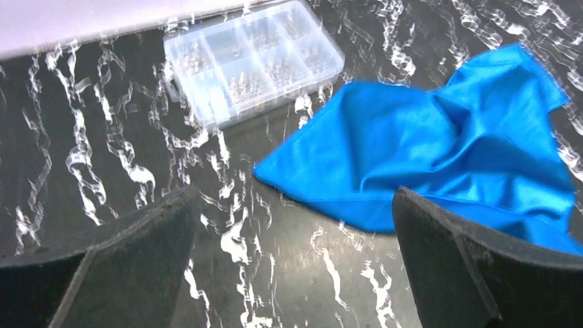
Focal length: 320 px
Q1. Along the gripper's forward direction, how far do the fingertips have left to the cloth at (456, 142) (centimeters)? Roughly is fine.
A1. 16 centimeters

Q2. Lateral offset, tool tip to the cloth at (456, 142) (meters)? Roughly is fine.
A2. Right: 0.18 meters

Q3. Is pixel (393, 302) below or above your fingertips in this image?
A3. Below

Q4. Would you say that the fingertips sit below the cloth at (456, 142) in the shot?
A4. Yes

